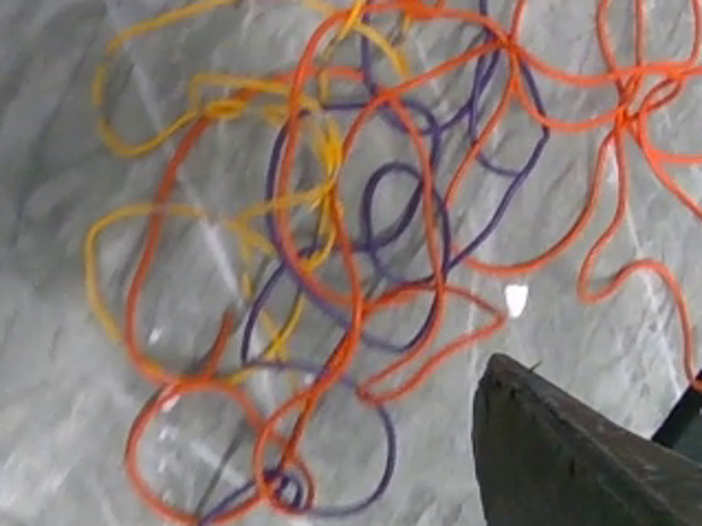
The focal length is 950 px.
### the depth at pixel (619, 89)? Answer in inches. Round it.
Maybe 12 inches.

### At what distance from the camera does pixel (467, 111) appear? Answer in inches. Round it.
The camera is 11 inches from pixel (467, 111).

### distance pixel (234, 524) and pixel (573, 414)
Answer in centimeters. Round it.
Straight line: 15 centimeters.

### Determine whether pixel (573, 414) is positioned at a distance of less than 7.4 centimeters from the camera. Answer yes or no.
No

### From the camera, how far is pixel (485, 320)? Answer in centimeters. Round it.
Its depth is about 28 centimeters.

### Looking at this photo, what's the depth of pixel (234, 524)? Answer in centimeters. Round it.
25 centimeters.

